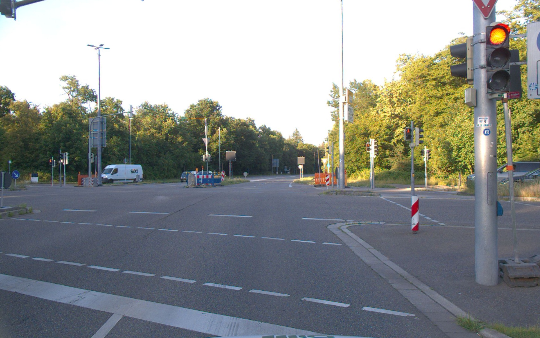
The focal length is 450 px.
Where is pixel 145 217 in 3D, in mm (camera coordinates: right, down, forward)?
(-3887, 1480, 13694)

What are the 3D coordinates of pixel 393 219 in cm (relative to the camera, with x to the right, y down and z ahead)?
(333, 143, 1272)

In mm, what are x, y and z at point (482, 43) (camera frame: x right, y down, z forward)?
(2727, -1528, 5945)

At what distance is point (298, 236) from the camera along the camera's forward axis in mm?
9909

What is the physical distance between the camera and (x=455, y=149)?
140 ft

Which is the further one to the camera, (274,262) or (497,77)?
(274,262)

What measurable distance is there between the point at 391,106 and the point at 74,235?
60.2m

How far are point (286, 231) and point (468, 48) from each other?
585 centimetres

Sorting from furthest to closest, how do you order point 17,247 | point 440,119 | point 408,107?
point 408,107 → point 440,119 → point 17,247

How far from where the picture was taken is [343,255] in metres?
7.85

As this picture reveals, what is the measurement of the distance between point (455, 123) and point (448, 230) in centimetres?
3510

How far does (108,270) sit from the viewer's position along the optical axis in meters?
6.74

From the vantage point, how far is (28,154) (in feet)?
212

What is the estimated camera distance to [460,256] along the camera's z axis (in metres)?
7.56

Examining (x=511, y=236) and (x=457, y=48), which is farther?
(x=511, y=236)

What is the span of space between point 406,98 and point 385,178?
506 inches

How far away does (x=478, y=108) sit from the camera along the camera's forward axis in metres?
5.98

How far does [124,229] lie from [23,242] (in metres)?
2.30

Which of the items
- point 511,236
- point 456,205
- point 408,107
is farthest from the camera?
point 408,107

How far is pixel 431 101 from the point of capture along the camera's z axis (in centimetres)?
5103

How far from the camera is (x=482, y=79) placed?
5.93 metres

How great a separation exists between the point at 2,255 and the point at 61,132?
63.1 m

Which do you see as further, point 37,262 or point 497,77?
point 37,262
